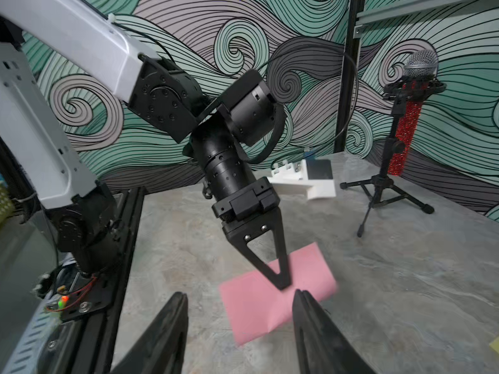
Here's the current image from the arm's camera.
[request] Work out how far left or right the pink paper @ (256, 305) is from the claw. Give it in mm. Answer in JSON. Count right as positive.
[reply] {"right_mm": 18}
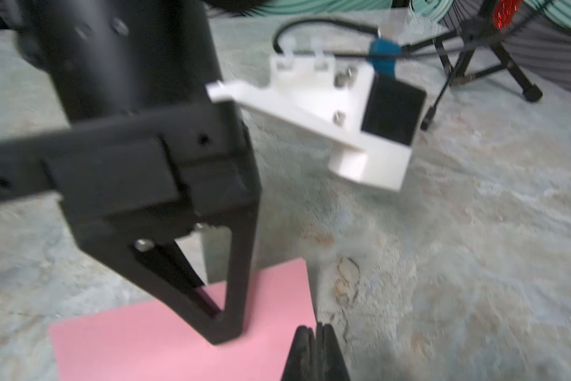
[request] Work out how far left or right the pink paper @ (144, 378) is from the claw. Give it in mm. Answer in JSON. Count right as positive.
[reply] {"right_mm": -78}
